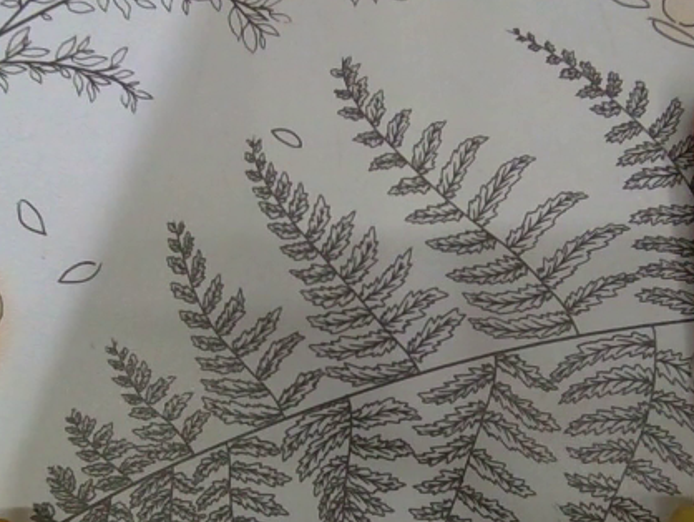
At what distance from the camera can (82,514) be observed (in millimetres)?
93

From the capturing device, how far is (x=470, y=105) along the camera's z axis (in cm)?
10.6

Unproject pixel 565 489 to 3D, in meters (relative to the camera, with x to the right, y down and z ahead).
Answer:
(0.032, 0.034, 0.094)

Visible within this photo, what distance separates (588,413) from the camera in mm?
96

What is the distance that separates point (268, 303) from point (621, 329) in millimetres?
54

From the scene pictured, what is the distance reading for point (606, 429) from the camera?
0.314ft

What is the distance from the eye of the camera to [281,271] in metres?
0.101

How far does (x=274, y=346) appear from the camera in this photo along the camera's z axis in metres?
0.098

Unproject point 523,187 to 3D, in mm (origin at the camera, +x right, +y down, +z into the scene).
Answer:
(28, -11, 103)

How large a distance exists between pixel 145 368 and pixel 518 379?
0.187 ft

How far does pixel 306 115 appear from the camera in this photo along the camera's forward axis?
106 millimetres

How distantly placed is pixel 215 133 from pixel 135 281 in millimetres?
27

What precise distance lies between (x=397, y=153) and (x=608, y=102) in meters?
0.035

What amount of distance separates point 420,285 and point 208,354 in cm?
3.4

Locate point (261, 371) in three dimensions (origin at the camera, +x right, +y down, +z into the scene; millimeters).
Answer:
(-13, 17, 98)

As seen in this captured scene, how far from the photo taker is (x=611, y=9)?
0.109 meters

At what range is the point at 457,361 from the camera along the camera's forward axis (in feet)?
0.321

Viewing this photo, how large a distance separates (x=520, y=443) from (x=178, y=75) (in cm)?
7.9
